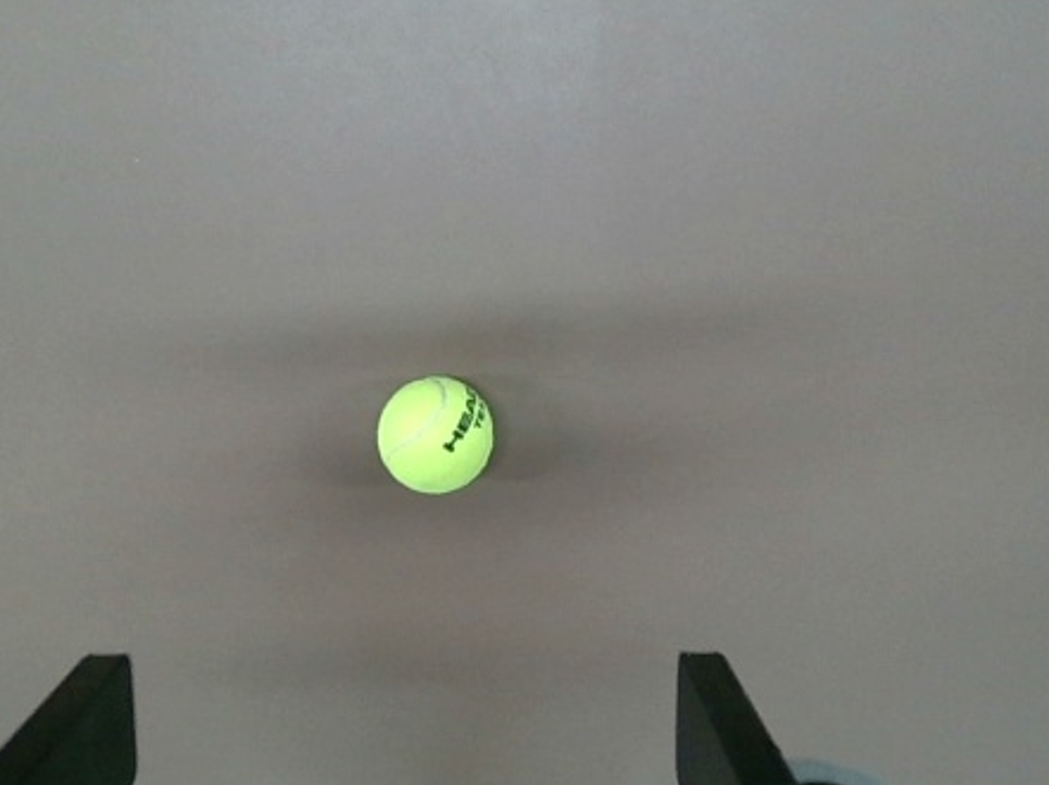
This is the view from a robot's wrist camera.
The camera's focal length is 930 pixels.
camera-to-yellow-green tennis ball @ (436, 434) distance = 47.7 cm
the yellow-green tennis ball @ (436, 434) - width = 6.1 cm
